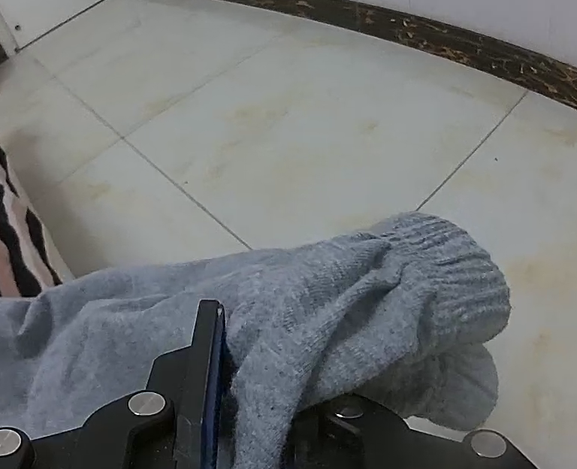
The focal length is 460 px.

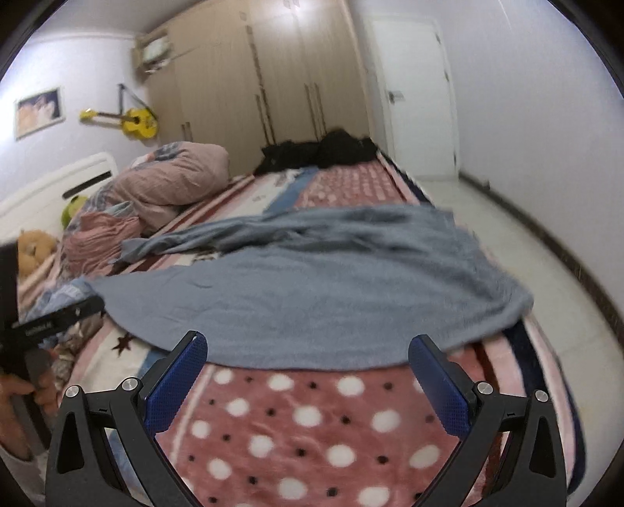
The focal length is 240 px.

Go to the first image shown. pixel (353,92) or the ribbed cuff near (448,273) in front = The ribbed cuff near (448,273).
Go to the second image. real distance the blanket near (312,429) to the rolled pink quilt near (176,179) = 100.5cm.
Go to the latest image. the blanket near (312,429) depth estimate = 15.0cm.
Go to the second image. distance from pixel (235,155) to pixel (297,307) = 217.2cm.
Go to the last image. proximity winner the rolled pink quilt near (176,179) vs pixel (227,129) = The rolled pink quilt near (176,179).
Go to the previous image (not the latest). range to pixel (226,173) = 102.6cm.
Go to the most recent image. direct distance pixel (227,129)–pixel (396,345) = 229.9cm.
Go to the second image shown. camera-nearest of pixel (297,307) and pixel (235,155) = Pixel (297,307).
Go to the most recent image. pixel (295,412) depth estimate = 16.4cm.
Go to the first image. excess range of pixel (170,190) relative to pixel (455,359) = 91.9cm.
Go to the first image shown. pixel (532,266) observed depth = 69.8cm.
